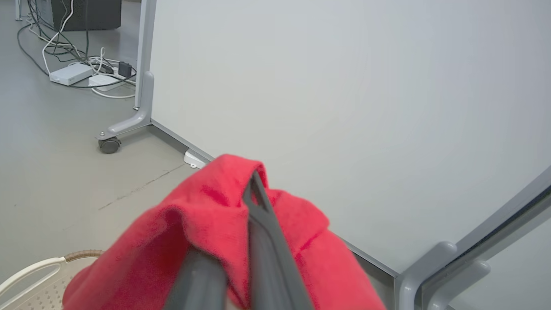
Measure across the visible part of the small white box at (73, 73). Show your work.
Real size ≈ 18.0 cm
Edge pixels: (53, 81), (90, 68)
Apparent size = √((90 − 53)² + (81 − 68)²) = 39 px
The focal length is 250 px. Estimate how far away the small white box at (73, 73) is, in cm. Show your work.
Distance from the camera = focal length × real size ÷ apparent size = 250 × 18.0 ÷ 39 = 115.4 cm
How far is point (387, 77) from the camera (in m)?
0.49
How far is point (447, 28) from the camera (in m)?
0.41
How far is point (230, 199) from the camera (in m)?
0.07
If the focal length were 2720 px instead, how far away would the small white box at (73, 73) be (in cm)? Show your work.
Distance from the camera = focal length × real size ÷ apparent size = 2720 × 18.0 ÷ 39 = 1255.4 cm
